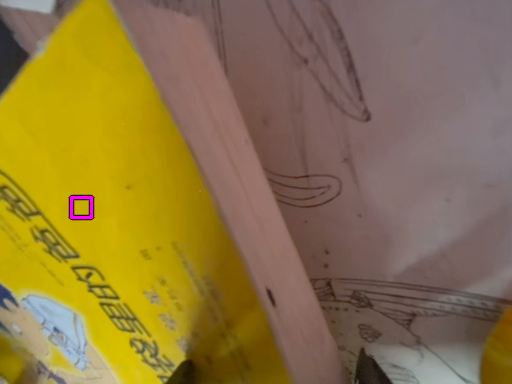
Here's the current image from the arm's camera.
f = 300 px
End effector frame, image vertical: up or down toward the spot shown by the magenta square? up
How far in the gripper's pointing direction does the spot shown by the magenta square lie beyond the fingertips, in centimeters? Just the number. 0.7
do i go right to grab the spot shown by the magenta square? no
